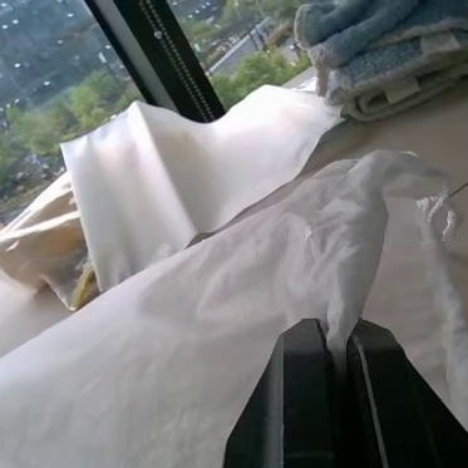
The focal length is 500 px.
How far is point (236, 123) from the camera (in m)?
0.45
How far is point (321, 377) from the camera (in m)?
0.07
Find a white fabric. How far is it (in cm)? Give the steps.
Pixel: (180, 175)
Endpoints: (82, 219), (307, 93)
Size in the image = sqrt((307 - 82)**2 + (219 - 93)**2) = 258 px
True size ~ 22.1 cm
Distance from the camera = focal length * true size / size in the image = 500 * 22.1 / 258 = 42.8 cm
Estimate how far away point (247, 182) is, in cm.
40.1
